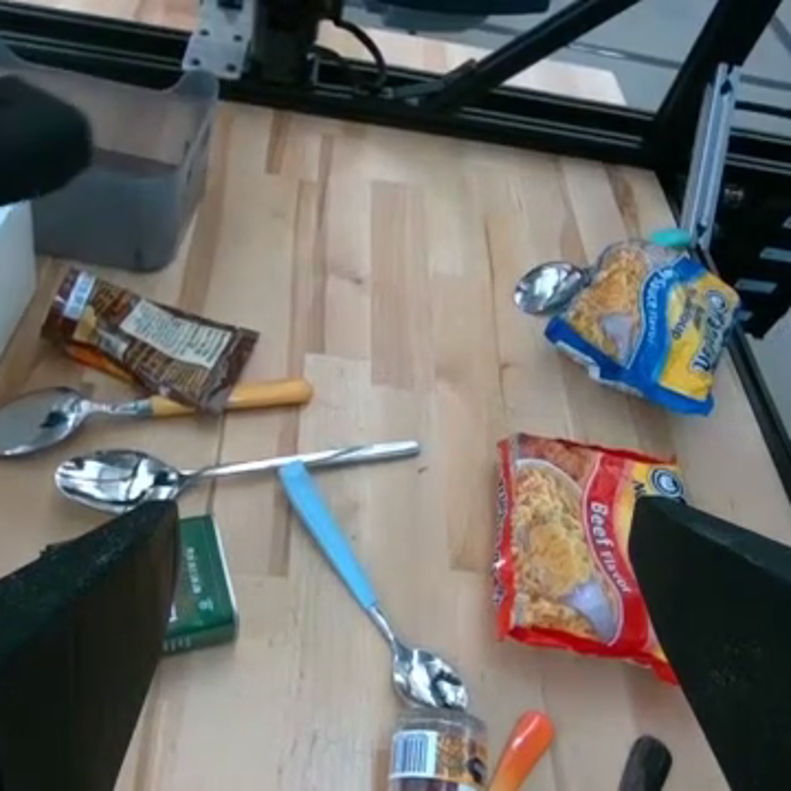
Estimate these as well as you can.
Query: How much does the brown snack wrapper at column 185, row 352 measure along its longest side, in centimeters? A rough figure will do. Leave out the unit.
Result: 11
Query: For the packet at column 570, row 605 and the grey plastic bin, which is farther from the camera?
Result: grey plastic bin
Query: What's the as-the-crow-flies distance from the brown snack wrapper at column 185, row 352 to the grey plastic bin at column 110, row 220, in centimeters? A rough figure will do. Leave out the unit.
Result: 10
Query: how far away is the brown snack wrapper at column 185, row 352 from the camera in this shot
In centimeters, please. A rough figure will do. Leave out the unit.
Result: 44
